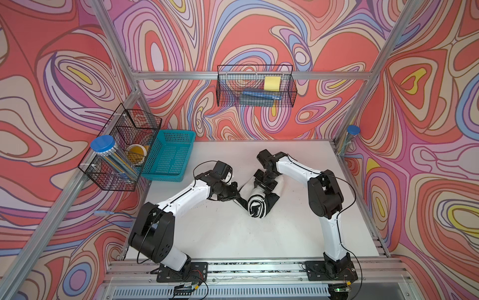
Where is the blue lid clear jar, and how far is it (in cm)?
(104, 146), 57.4 cm
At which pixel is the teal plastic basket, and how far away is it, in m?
(167, 159), 1.129 m
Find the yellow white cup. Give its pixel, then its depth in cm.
(136, 154), 71.6 cm
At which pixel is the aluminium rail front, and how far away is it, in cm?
(262, 272), 76.0 cm
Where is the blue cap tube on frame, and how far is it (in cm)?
(352, 131), 103.7 cm
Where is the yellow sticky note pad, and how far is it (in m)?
(271, 83), 0.909 m
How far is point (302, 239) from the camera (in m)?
0.834
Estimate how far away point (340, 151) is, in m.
1.156
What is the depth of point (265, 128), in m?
1.203
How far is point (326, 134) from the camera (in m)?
1.247
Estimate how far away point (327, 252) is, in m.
0.662
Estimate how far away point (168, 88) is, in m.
0.980
